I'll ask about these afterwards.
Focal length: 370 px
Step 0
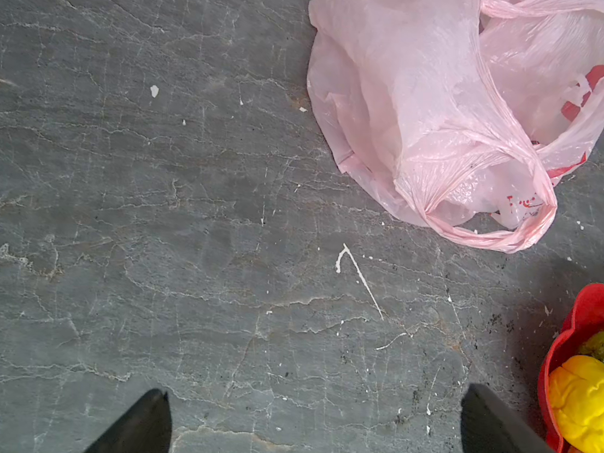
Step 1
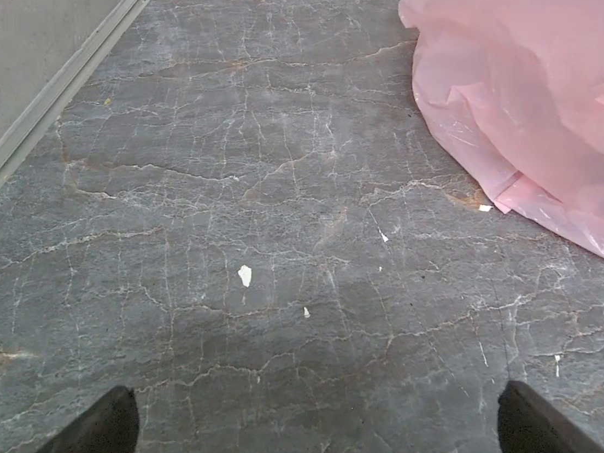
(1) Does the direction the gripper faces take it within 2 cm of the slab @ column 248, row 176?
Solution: no
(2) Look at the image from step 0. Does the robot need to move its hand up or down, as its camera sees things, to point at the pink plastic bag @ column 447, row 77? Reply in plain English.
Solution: That's a move up.
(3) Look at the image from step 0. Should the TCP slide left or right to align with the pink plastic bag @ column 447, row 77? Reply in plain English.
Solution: My answer: right.
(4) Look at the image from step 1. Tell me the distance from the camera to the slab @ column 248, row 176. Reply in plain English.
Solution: 21 cm.
